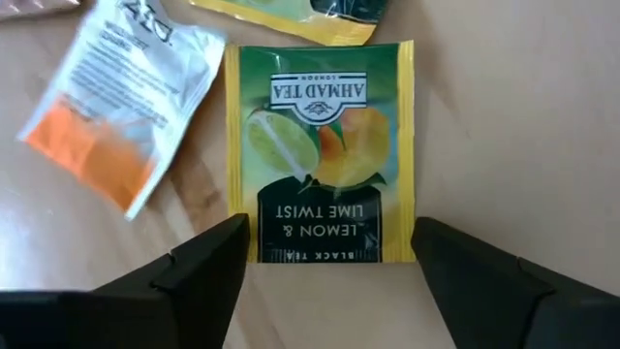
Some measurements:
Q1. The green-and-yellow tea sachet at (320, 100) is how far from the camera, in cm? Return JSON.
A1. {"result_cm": 9.4}

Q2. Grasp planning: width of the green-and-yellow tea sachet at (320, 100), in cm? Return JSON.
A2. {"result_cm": 5.6}

